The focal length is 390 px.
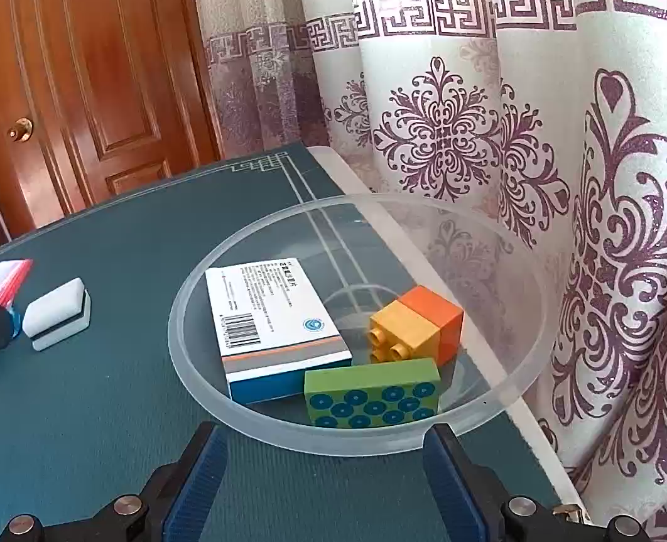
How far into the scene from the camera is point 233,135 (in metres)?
0.628

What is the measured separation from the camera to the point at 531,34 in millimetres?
164

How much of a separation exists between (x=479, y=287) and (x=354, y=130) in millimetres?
338

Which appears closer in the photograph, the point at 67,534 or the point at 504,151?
the point at 67,534

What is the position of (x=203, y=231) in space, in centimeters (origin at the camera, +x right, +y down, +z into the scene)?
(-13.3, -4.3, 38.3)

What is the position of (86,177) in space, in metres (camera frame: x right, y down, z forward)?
(-0.708, -0.298, 0.937)

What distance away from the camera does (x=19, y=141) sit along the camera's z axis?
31.90 inches

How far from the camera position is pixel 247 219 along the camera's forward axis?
391 mm

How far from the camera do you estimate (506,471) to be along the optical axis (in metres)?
0.144

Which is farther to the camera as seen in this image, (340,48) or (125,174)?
(125,174)

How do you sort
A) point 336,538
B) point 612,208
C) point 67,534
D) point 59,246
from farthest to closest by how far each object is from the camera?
point 59,246
point 336,538
point 612,208
point 67,534

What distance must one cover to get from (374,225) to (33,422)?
0.303 m

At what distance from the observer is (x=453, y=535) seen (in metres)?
0.075

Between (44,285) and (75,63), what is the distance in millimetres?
826

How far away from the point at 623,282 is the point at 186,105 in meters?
1.082

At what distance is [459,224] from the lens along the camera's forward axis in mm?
279

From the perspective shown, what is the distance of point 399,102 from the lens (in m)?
0.306

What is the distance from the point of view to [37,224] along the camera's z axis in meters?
0.945

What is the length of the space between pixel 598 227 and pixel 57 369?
34.2 centimetres

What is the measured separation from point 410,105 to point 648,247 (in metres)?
0.249

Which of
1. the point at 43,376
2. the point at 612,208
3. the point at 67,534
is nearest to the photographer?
the point at 67,534

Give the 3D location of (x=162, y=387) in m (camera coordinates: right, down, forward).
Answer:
(-0.105, 0.069, 0.212)

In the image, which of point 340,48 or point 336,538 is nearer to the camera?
point 336,538
